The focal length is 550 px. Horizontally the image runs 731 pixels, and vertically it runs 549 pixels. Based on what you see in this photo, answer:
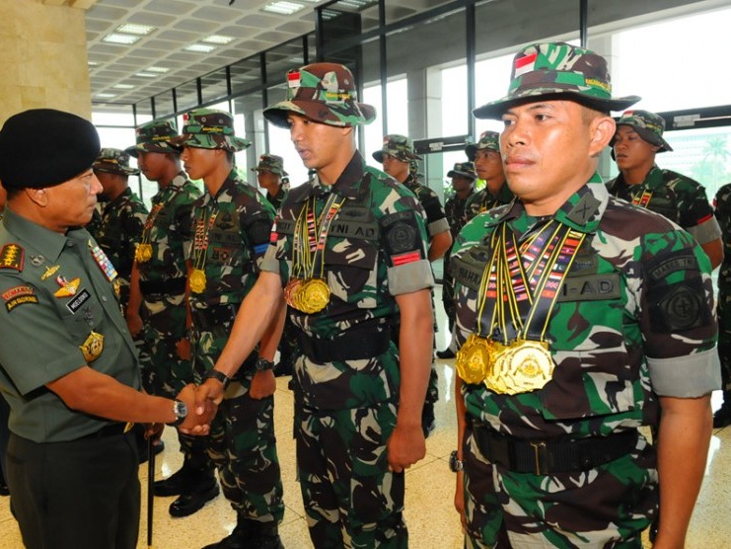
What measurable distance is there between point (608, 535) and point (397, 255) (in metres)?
0.92

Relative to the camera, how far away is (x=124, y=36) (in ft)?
31.4

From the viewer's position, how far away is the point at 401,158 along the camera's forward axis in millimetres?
4485

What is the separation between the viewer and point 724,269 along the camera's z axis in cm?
370

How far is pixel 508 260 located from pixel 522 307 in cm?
12

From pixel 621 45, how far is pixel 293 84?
536cm

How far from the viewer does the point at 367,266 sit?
172 centimetres

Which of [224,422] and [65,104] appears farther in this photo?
[65,104]

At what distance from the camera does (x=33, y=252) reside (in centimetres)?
139

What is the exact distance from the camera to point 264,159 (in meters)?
6.48

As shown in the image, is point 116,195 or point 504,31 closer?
point 116,195

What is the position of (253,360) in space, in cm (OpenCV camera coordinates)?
(-50, 38, 244)

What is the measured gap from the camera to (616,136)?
327 centimetres

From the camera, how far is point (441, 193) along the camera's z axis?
849 centimetres

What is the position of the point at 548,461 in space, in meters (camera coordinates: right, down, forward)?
(0.37, 0.38, 1.13)

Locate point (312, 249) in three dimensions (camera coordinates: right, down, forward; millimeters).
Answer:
(-176, -83, 1817)

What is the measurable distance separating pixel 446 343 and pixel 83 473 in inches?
176

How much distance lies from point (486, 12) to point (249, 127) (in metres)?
6.04

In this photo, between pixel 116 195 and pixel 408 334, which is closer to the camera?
pixel 408 334

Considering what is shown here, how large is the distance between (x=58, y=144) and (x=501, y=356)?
118 cm

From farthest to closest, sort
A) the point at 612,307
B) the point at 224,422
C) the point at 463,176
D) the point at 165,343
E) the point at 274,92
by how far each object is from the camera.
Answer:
the point at 274,92 → the point at 463,176 → the point at 165,343 → the point at 224,422 → the point at 612,307

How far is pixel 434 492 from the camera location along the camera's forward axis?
278cm

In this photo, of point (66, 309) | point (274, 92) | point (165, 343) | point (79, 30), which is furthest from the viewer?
point (274, 92)
